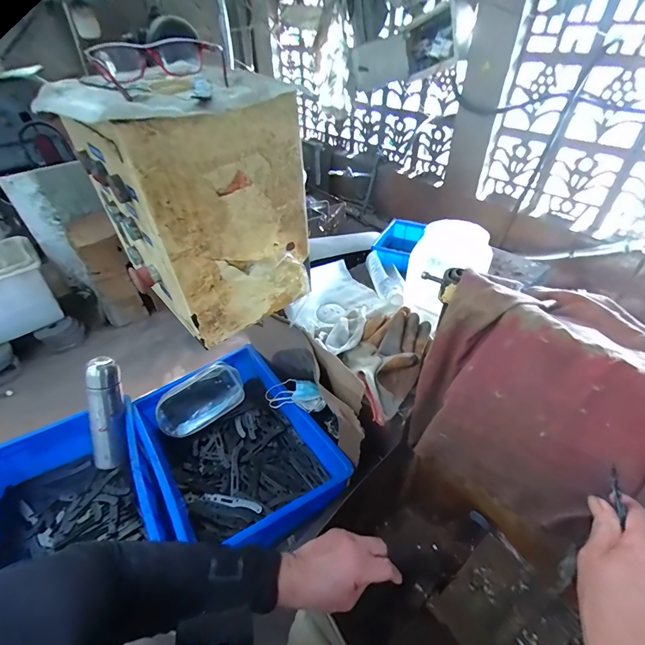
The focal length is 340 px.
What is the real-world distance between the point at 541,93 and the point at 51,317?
9.425 feet

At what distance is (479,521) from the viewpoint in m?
0.514

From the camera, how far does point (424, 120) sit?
2.416 metres

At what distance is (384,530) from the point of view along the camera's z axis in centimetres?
63.5

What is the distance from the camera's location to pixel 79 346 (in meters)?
1.870

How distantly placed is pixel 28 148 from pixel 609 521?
9.143ft

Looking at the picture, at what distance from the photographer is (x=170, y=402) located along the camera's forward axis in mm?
775

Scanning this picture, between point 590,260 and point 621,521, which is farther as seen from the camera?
point 590,260

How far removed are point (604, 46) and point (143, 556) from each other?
2.469 meters

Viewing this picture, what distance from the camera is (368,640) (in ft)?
1.619

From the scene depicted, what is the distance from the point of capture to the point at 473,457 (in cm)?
43.1

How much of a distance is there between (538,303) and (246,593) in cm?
48.3

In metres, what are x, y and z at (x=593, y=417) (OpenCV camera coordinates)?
(0.288, 0.101, 0.364)

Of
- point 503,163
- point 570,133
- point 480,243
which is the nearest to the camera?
point 480,243

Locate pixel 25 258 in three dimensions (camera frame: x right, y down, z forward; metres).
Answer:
(-1.431, -0.308, 1.657)

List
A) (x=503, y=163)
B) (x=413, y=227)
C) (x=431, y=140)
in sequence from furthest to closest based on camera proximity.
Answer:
(x=431, y=140)
(x=503, y=163)
(x=413, y=227)

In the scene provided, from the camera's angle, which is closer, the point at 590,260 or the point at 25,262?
the point at 25,262

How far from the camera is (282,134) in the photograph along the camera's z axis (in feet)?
1.321

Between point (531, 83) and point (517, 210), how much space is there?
0.666 metres

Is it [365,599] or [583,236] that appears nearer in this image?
[365,599]

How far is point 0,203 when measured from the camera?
6.740 feet

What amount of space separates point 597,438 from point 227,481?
63.2 cm

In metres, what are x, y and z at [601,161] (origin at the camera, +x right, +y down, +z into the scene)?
(1.443, -0.834, 1.781)
